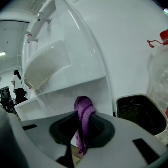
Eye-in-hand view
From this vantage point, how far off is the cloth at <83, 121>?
Depth: 3.3 inches.
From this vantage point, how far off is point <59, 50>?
Depth: 7.9 inches.
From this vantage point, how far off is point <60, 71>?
Depth: 8.3 inches.
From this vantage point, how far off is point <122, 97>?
Depth: 9.9 inches.
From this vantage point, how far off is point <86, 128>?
Depth: 3.2 inches.
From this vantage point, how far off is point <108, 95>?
Depth: 9.5 inches.
